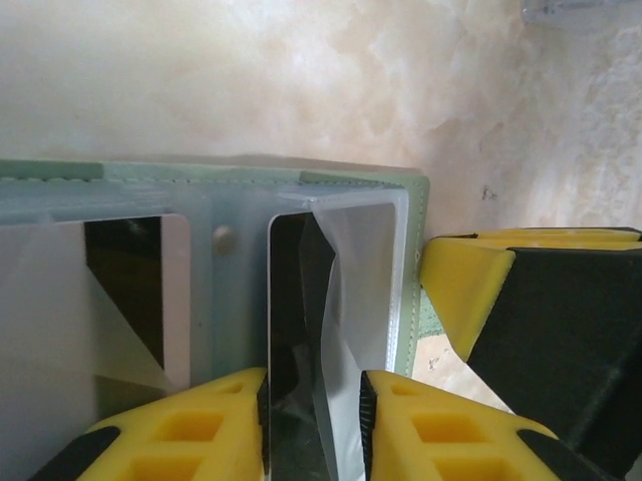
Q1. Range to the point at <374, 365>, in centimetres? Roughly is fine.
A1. 12

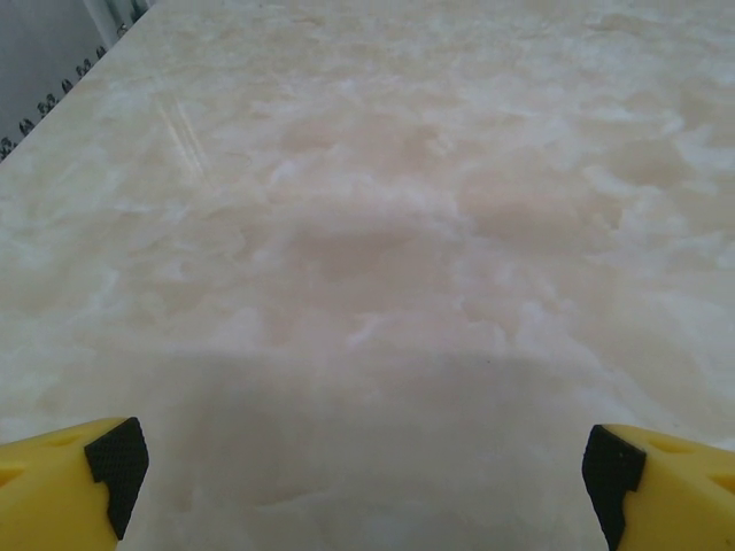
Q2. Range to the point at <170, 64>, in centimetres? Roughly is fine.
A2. 32

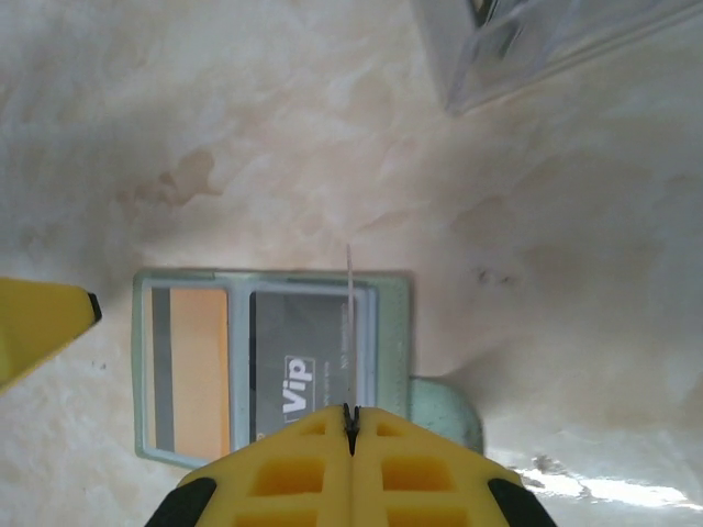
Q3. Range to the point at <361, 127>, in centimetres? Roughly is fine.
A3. 19

